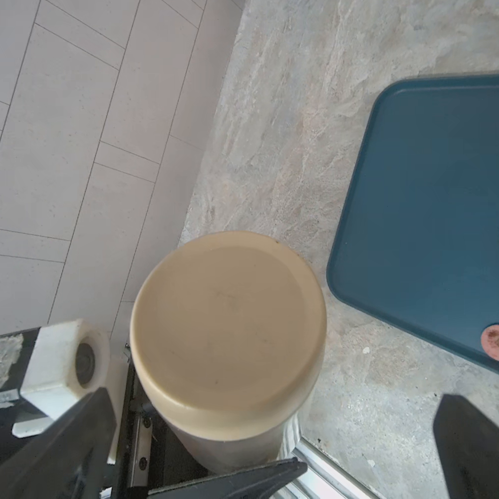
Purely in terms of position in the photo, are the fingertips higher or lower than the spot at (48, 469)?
In the photo, the fingertips appear higher than the spot at (48, 469).
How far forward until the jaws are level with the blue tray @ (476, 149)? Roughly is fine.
Still 29 cm.
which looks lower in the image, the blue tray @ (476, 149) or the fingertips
The fingertips are lower in the image.
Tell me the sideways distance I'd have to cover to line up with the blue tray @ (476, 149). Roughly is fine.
That's 22 cm to the right.
